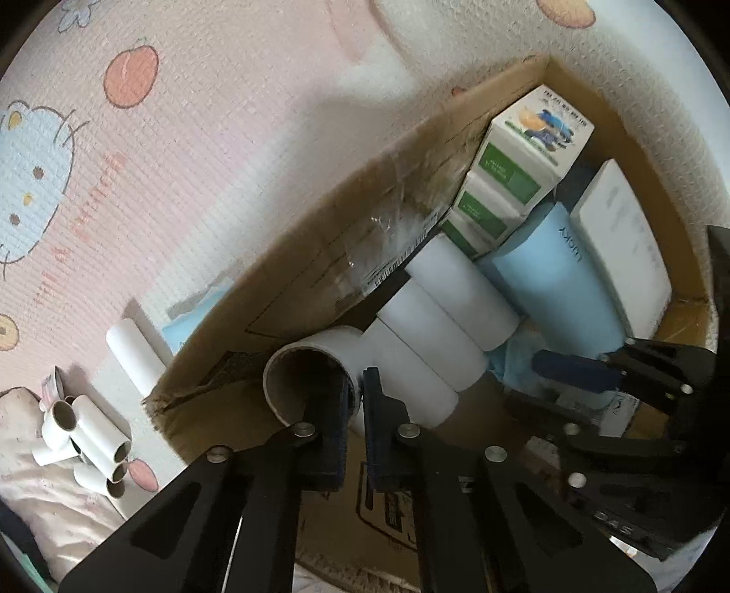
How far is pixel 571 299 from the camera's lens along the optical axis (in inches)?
5.57

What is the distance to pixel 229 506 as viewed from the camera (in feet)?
0.172

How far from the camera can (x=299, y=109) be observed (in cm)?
24.5

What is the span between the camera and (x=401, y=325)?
0.221m

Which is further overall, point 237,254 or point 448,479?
point 237,254

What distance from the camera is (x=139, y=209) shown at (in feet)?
0.712

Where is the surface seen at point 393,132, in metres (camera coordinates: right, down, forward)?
(0.033, -0.184, 0.261)

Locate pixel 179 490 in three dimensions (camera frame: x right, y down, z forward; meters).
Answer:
(-0.047, 0.048, 0.048)

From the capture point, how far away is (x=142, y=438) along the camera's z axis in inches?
9.64

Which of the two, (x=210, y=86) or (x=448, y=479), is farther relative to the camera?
(x=210, y=86)

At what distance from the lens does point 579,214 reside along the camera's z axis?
124 millimetres

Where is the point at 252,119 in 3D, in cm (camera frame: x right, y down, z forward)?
(-11.5, -19.1, 23.0)

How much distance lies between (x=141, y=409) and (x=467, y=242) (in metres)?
0.403

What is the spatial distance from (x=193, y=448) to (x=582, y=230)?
22.2 centimetres

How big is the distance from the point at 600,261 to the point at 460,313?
0.389 ft

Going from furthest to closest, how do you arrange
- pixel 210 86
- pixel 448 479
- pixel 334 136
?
pixel 334 136 > pixel 210 86 > pixel 448 479

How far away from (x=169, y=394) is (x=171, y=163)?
0.257m

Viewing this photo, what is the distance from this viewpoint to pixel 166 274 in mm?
253

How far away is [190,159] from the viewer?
0.222 metres

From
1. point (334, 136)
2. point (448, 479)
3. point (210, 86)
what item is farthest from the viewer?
point (334, 136)

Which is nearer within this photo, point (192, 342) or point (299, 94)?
point (192, 342)

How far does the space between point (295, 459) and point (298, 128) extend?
30.1cm

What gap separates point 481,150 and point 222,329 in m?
0.156
